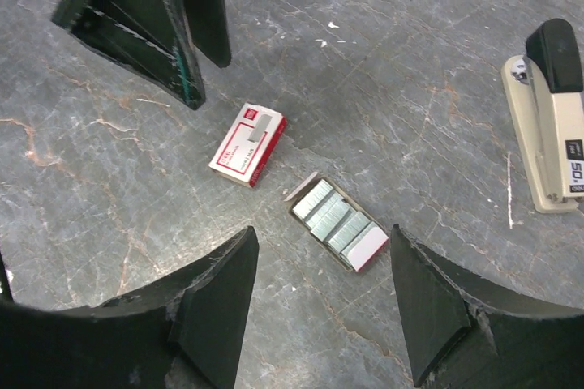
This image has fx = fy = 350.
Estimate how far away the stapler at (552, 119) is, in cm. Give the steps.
Physical span: about 14.7 cm
Endpoints: (533, 33), (573, 209)
Span in the image = sqrt((573 - 533)^2 + (209 - 33)^2) = 180 px
Depth = focal length * physical span / span in the image = 350 * 14.7 / 180 = 28.6 cm
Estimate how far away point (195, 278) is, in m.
0.090
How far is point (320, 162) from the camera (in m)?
0.304
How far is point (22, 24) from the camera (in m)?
0.361
